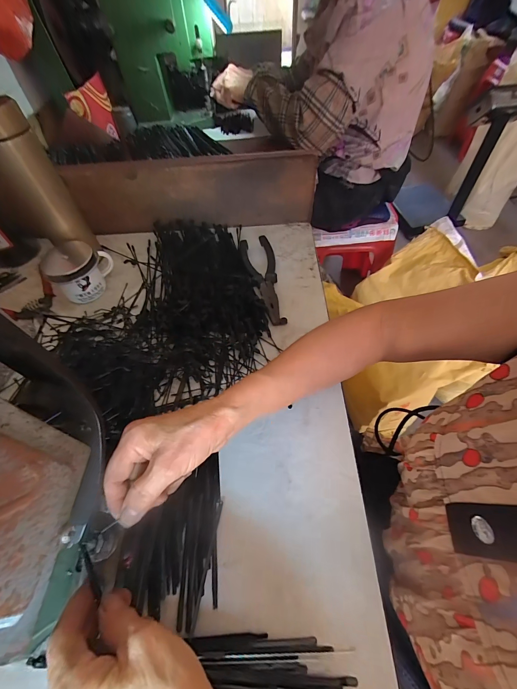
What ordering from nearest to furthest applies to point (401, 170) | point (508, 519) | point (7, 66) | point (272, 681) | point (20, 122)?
1. point (508, 519)
2. point (272, 681)
3. point (20, 122)
4. point (7, 66)
5. point (401, 170)

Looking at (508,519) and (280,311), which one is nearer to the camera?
(508,519)

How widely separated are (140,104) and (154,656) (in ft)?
3.388

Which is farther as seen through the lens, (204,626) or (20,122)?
(20,122)

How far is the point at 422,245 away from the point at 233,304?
77.4 centimetres

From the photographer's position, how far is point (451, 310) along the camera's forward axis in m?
0.260

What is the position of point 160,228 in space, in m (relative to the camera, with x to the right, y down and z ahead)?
(-0.181, -0.214, 0.548)

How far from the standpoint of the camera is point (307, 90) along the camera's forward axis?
0.615m

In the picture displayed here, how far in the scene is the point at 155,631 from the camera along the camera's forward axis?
17.0 cm

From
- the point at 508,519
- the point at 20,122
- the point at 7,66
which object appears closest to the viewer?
the point at 508,519

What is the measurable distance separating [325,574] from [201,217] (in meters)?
0.539

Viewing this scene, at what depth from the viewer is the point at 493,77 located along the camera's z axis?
191.6 cm

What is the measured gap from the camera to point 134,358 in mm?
382

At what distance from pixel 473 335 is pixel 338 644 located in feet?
0.877

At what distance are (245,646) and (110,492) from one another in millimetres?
158

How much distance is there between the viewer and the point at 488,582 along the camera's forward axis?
177mm

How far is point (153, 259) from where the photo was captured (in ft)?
1.671

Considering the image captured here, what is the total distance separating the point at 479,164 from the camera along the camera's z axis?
1264 mm

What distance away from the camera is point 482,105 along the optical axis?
1087 millimetres

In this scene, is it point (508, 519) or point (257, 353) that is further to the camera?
point (257, 353)

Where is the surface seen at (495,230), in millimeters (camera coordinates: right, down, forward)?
(1360, -654, 1701)

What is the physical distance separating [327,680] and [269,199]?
580mm

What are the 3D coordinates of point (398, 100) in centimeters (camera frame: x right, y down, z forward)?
(32.5, -56.7, 68.8)
